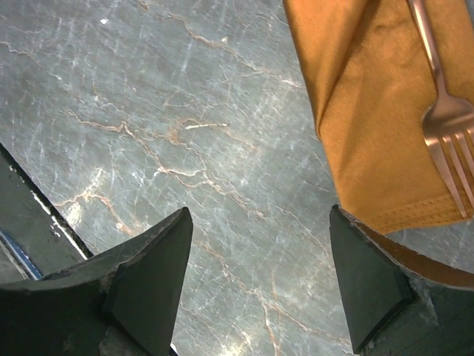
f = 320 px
To line up with the gripper, the copper fork at pixel (451, 122) must be moved to the left in this image.
To reach the horizontal middle of the picture, the soft orange-brown cloth napkin at pixel (364, 67) must slide left.
The way the copper fork at pixel (451, 122) must go, vertically in the frame, to land at the soft orange-brown cloth napkin at pixel (364, 67) is up.
